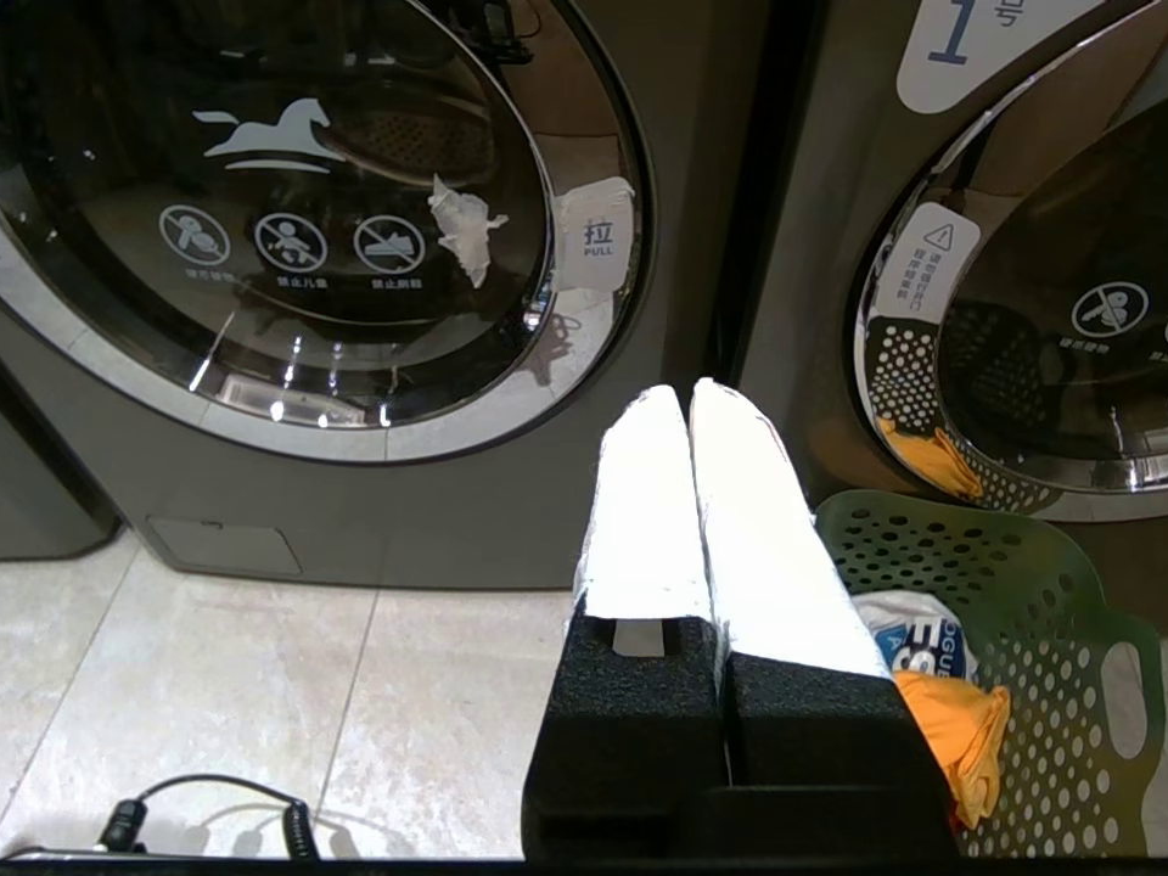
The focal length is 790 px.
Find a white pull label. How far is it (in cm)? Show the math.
Position in the image: (939, 239)
Edge pixels: (900, 318), (951, 211)
Size in the image = sqrt((951 - 900)^2 + (318 - 211)^2) = 119 px
Actual size: about 9.1 cm
Distance = focal length * actual size / size in the image = 790 * 9.1 / 119 = 60.4 cm
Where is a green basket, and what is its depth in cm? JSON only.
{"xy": [993, 561], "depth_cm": 84.8}
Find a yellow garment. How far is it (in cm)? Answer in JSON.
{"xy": [961, 713], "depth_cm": 82.1}
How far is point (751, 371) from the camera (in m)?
0.724
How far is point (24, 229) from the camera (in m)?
0.604
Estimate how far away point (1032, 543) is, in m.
0.810
